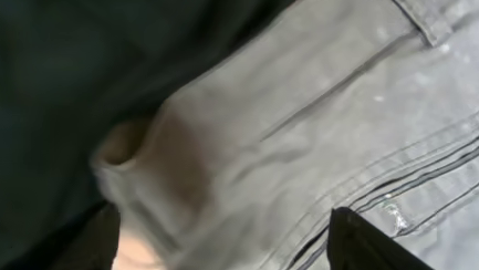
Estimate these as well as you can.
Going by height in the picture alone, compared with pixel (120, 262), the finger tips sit higher.
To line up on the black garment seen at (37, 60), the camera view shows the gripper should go up.
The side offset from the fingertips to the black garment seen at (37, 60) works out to 0.07 metres left.
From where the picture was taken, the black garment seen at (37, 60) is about 0.14 metres away.
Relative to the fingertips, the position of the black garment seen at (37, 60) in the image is higher.
